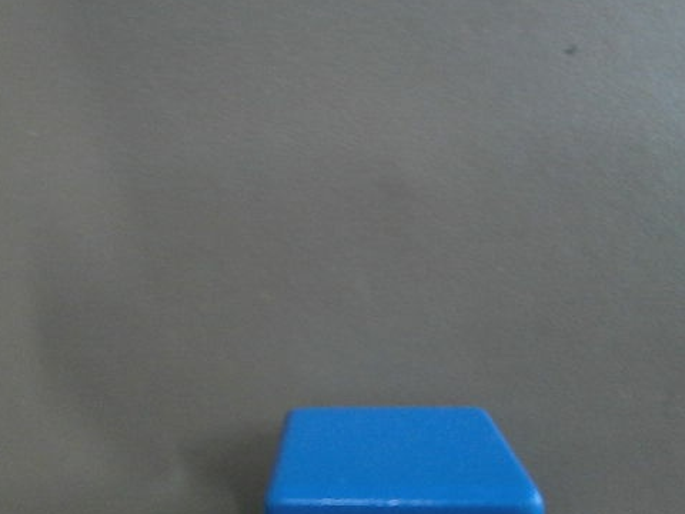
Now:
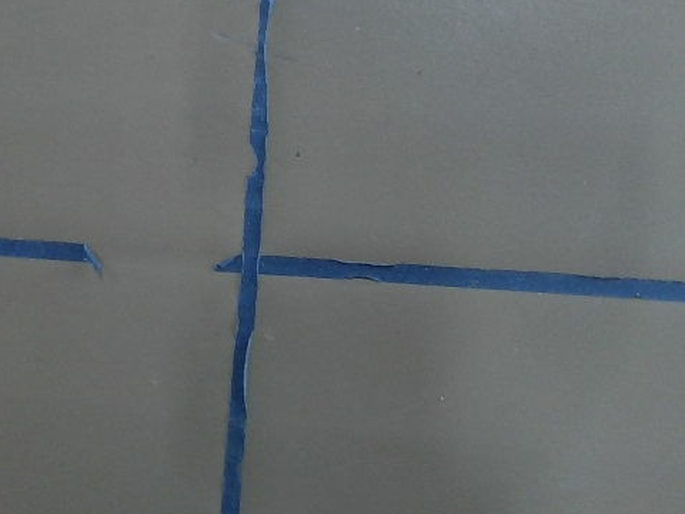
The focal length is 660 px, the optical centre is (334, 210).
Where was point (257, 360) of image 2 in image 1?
out of view
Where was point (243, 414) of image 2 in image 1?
out of view
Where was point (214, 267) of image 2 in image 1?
out of view
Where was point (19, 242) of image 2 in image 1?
out of view
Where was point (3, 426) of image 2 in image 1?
out of view
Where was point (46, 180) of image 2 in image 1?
out of view
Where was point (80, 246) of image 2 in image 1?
out of view
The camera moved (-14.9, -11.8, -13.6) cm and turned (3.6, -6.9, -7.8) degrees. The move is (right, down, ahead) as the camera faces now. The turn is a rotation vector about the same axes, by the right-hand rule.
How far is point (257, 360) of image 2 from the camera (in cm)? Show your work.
Same point in image 1: out of view, so can't triangulate
Estimated depth ~ 33.8 cm
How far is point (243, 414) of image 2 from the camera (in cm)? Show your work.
Same point in image 1: out of view, so can't triangulate
Estimated depth ~ 33.8 cm
